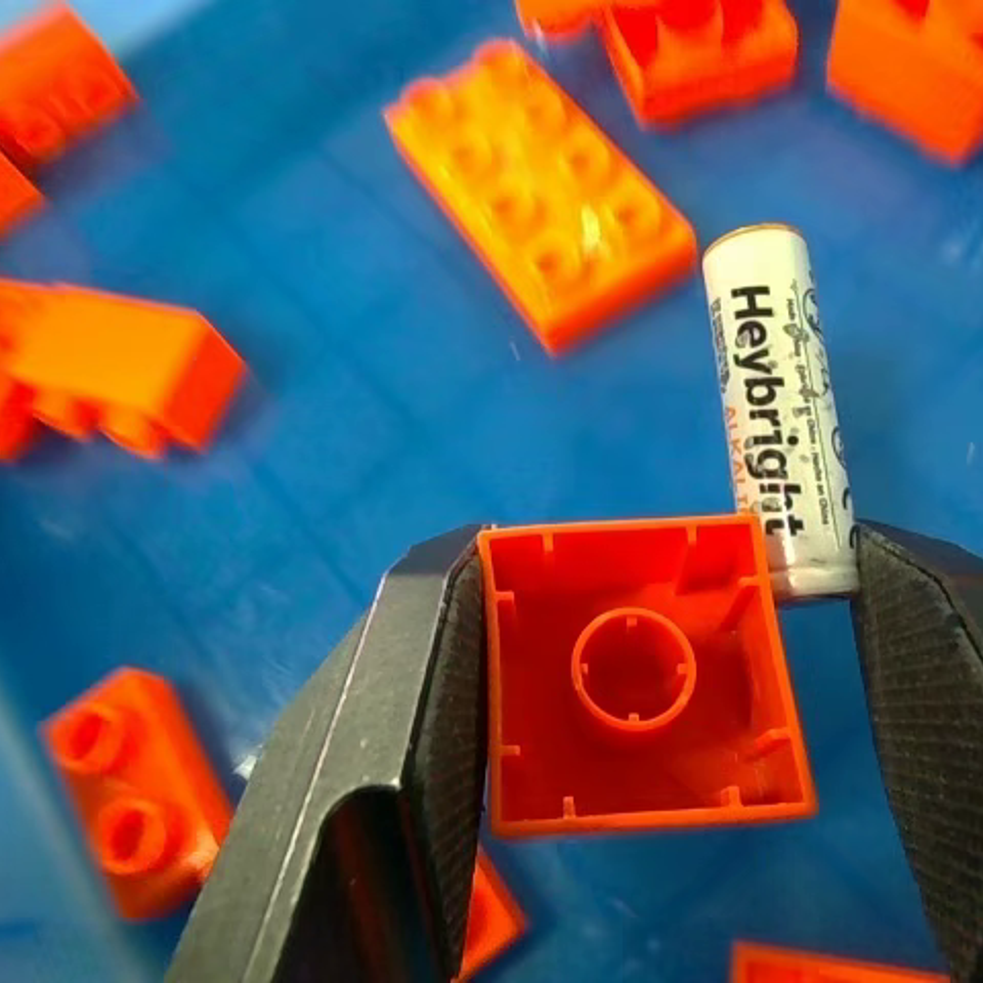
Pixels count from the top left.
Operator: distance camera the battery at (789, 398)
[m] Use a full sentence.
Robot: The battery at (789, 398) has a depth from the camera of 0.107 m.
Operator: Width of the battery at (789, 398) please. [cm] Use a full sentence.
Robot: From the image, the width of the battery at (789, 398) is estimated at 1.4 cm.
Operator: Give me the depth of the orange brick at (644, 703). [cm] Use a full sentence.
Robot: The camera is separated from the orange brick at (644, 703) by 9.8 cm.
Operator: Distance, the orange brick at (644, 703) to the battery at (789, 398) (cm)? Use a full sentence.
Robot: Measured in 3D, the distance from the orange brick at (644, 703) to the battery at (789, 398) is 4.4 cm.
